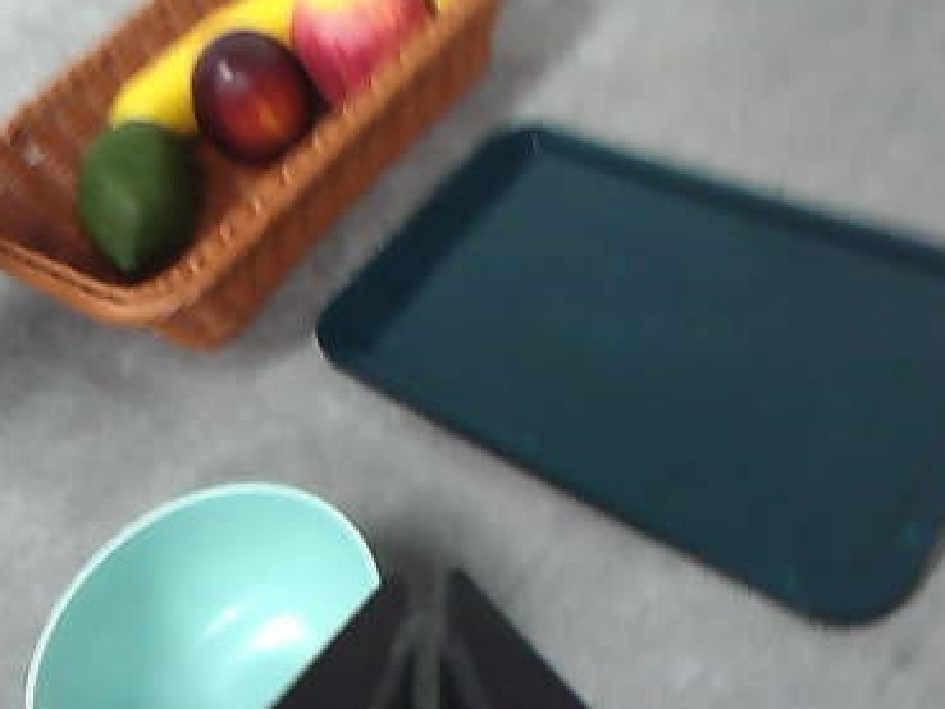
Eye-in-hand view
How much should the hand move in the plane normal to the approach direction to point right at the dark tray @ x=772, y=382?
It's 131mm right and 101mm down in the gripper's frame.
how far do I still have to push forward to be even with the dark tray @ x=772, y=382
It's 291mm.
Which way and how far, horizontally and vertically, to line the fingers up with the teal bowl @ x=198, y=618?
Shift 80mm left and 173mm down.
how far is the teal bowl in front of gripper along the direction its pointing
Approx. 246mm.
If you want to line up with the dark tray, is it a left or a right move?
The answer is right.
